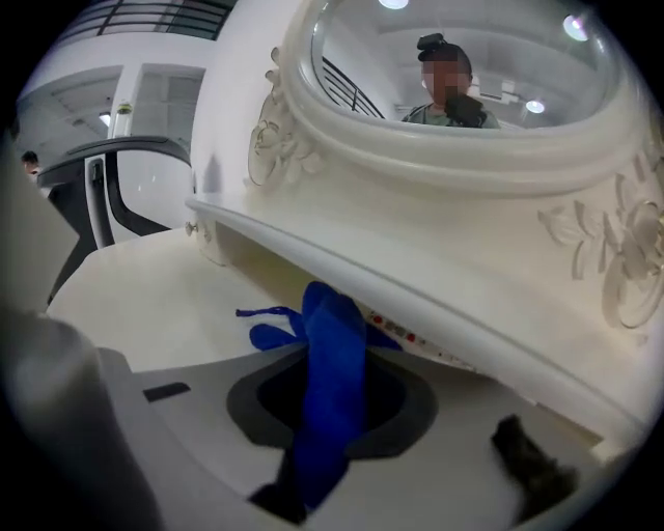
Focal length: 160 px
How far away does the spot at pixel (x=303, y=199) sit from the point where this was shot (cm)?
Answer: Close to 21.0 cm.
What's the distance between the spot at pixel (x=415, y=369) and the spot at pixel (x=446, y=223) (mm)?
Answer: 115 mm or so.
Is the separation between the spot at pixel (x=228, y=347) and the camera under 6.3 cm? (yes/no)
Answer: No
